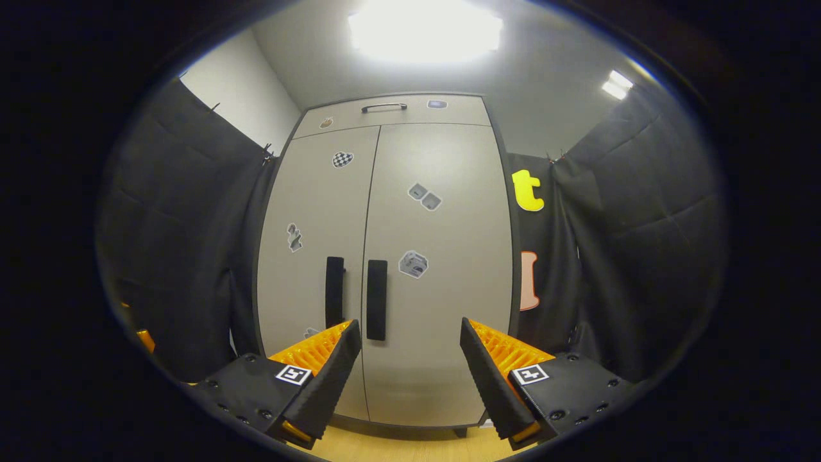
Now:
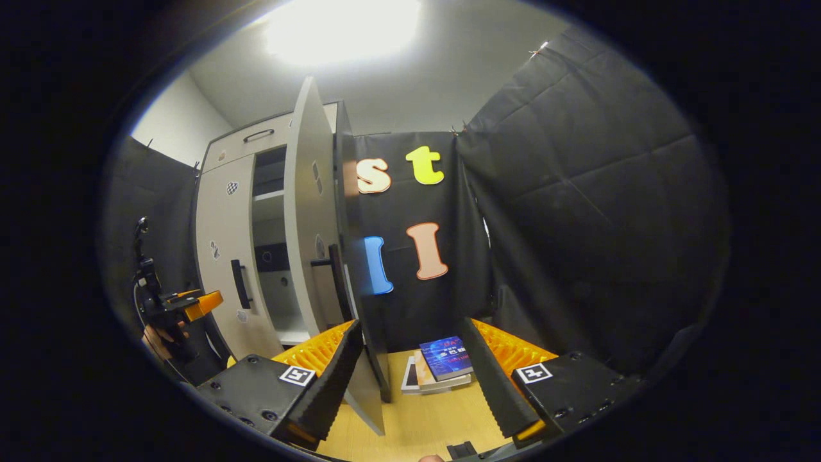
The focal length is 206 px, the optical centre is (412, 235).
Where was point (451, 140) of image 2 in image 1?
[547, 167]
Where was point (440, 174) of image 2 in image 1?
[540, 202]
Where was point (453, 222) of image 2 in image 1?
[549, 254]
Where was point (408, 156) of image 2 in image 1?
[513, 178]
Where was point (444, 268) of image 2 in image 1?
[536, 301]
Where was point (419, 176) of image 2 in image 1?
[521, 200]
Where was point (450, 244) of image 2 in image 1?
[543, 277]
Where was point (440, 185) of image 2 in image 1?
[540, 213]
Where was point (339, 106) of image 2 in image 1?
[483, 100]
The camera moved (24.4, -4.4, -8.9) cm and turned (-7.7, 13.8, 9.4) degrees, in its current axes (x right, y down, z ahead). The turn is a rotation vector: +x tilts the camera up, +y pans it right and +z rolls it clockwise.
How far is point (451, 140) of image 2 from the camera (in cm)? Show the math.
Same point in image 1: (547, 167)
Lens distortion: too large to triangulate
Depth ~ 119.0 cm
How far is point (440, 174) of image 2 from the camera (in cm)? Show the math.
Same point in image 1: (540, 202)
Lens distortion: too large to triangulate
Depth ~ 115.0 cm
